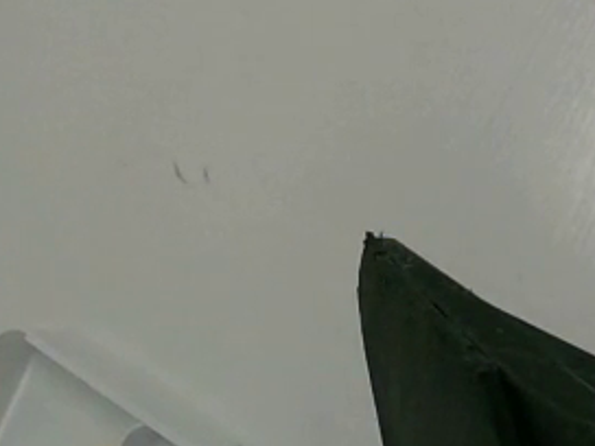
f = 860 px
Input: How far is the spot at [410, 31] located from the spot at [386, 88]? Give it in cm.
Output: 3
Input: Tell me how far into the scene the spot at [278, 263] sits, measured from the camera. Give it in cm.
Output: 44
Input: Checking: how far is the spot at [460, 141] from my camera right now? Give it in cm.
Output: 42
Input: Quick one: depth of the spot at [176, 44]? Give it in cm.
Output: 48
Input: How far apart, point to point, are the spot at [176, 44] and the spot at [278, 263]? Give it in cm.
Output: 14
Input: How far is the spot at [480, 370] from me, looking through this camera? Give it in cm.
Output: 9
